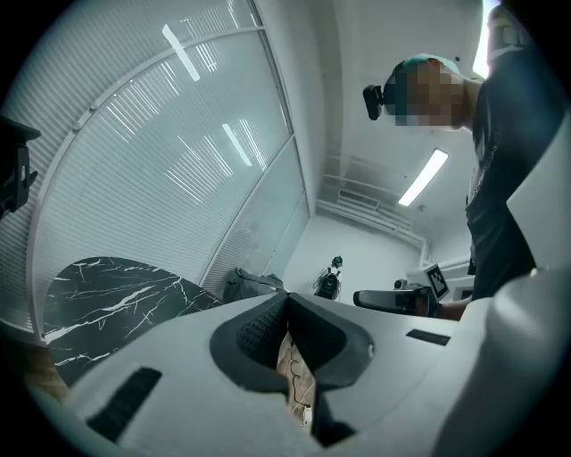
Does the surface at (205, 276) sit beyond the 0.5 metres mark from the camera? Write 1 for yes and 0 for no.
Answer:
1
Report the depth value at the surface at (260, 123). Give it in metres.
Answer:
0.927 metres
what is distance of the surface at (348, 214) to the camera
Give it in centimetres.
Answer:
294.0 centimetres
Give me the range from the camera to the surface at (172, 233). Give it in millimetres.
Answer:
652 millimetres
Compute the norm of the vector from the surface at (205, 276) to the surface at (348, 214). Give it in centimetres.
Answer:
295.7 centimetres
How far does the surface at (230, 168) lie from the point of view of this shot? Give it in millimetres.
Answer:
877 millimetres
